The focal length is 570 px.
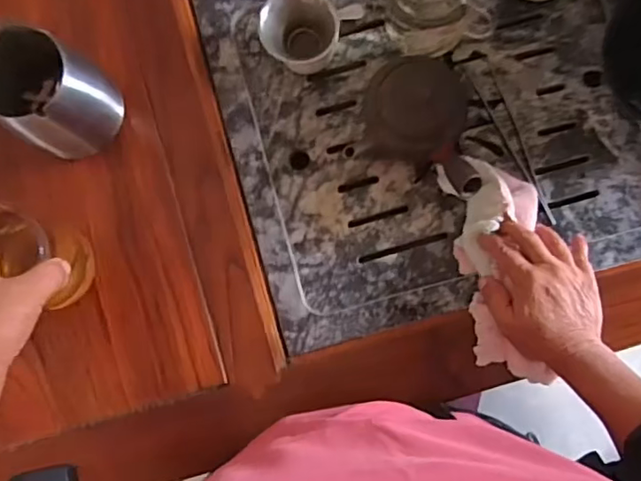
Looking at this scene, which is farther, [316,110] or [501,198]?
[316,110]

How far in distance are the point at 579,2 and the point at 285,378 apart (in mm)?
474

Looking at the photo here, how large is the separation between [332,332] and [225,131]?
8.63 inches

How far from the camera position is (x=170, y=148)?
1.812 feet

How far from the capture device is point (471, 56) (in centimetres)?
58.5

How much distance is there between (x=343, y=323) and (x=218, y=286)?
118 mm

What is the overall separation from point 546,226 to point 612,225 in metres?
0.066

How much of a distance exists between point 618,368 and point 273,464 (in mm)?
282

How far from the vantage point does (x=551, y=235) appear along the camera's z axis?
50.0 cm

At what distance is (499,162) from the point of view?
0.554 metres

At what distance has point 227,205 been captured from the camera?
1.764 ft

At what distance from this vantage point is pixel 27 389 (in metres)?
0.536

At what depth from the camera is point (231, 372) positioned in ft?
1.685

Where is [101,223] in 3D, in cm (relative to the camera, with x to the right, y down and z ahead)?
(-19.0, -1.2, 54.4)

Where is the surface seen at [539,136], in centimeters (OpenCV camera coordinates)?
(21.8, -10.2, 55.2)

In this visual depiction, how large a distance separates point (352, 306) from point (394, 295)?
0.041 meters

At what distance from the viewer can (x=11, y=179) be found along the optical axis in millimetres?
564

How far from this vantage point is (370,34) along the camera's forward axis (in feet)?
1.921

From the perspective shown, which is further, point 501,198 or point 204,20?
point 204,20

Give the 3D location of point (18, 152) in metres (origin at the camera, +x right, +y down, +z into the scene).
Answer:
(-0.263, -0.075, 0.561)
